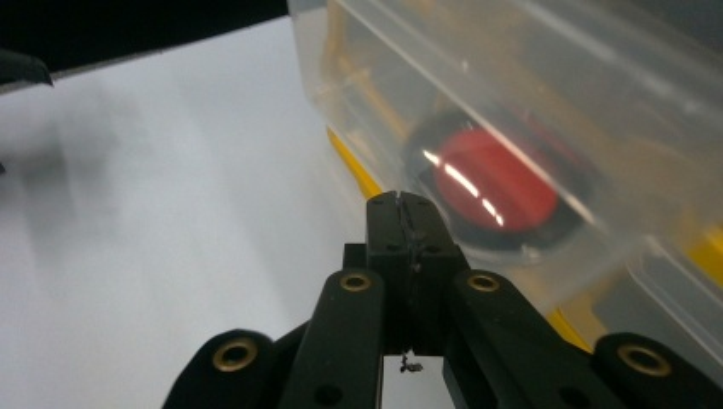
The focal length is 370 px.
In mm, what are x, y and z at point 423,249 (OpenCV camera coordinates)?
(14, 10, 84)

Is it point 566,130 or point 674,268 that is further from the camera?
point 566,130

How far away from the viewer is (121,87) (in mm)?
457

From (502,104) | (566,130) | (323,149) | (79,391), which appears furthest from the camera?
(323,149)

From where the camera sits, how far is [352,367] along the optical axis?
2.10 inches

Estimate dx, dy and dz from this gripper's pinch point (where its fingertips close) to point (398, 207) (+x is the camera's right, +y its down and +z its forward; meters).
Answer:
(0.003, -0.005, 0.010)

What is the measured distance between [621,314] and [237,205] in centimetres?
32.0

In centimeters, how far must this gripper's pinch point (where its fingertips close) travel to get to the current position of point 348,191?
27.4

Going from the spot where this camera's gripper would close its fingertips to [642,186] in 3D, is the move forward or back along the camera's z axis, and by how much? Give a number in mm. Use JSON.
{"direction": "forward", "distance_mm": 22}

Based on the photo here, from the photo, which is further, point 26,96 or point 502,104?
point 26,96

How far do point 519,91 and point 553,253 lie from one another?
0.278 ft

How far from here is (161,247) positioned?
343 mm

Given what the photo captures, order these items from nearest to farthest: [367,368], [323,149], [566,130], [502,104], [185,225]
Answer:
[367,368]
[566,130]
[502,104]
[185,225]
[323,149]

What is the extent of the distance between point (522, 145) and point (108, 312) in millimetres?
341

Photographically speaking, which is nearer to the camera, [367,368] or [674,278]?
[367,368]

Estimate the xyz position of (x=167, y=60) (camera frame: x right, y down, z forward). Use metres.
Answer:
(-0.255, -0.190, 0.487)

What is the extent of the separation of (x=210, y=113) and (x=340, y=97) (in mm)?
191

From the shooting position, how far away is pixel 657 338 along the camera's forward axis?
0.512 ft

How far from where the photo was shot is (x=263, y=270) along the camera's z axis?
33.5 centimetres

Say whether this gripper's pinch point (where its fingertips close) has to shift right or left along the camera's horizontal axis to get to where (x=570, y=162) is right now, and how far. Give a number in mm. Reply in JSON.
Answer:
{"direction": "right", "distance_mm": 79}

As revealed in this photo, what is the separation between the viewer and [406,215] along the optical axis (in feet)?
0.35

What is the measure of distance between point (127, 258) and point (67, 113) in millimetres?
223

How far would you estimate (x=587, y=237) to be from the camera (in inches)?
6.68

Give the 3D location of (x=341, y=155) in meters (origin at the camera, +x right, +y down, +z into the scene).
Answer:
(-0.020, -0.051, 0.393)

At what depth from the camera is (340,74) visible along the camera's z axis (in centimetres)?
31.8

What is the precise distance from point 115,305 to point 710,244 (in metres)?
0.38

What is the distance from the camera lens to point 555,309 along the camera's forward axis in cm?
20.1
